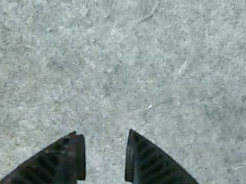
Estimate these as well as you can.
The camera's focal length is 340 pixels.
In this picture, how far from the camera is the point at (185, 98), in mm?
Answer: Roughly 244 millimetres
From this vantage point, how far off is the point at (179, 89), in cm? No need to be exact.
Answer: Roughly 24 centimetres
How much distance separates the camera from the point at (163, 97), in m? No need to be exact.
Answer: Roughly 0.24 metres
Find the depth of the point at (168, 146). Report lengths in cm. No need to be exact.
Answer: Roughly 25 centimetres
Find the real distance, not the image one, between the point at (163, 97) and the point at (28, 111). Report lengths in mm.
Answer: Roughly 96 millimetres
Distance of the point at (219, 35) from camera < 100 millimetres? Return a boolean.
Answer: False
